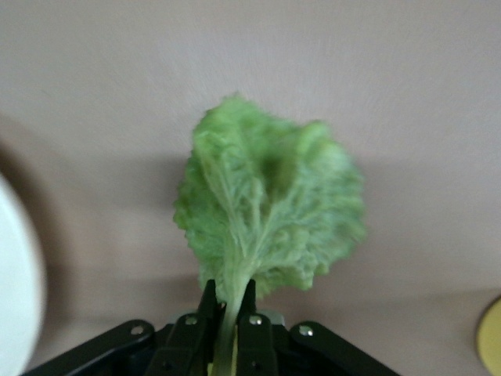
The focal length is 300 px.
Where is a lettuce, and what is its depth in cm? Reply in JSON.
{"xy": [268, 205], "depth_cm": 13.8}
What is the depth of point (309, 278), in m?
0.15
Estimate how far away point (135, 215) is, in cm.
17.6
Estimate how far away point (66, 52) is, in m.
0.16
